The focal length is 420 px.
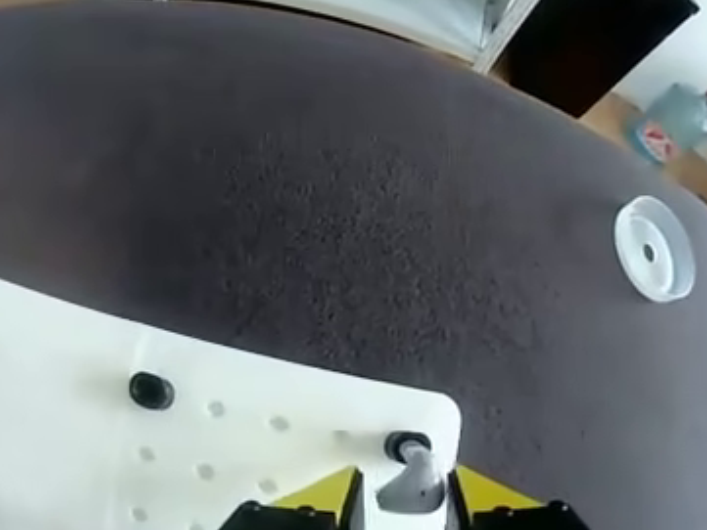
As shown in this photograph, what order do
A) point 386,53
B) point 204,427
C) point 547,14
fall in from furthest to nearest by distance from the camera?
point 547,14 > point 386,53 > point 204,427

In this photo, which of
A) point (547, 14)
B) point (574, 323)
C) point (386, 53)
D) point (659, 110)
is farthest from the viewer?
point (659, 110)

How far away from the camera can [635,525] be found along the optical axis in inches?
5.12

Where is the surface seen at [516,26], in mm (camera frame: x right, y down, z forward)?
(438, -728, 1010)

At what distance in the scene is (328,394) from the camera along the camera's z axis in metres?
0.126

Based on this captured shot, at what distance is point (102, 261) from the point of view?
0.131 m

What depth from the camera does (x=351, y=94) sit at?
0.591 feet

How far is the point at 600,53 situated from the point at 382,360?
144.5cm

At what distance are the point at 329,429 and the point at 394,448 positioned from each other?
0.070ft

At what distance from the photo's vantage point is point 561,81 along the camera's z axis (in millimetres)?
1253

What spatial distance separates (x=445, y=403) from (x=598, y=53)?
1444 mm

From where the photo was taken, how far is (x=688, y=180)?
1470 mm

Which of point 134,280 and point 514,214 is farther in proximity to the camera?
point 514,214

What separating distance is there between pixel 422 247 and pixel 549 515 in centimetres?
10.8

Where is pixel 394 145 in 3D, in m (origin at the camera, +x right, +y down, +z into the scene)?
(0.016, -0.052, 0.174)

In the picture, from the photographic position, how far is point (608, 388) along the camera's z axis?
0.153 metres

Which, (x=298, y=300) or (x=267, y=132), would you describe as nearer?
(x=298, y=300)

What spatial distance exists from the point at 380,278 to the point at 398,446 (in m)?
0.060

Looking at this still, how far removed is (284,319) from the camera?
137 mm

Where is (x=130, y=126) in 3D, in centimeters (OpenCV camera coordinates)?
(-9.7, -6.2, 15.3)

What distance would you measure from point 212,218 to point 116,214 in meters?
0.039

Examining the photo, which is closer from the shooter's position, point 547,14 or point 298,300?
point 298,300

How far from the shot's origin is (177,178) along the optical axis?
14.8cm
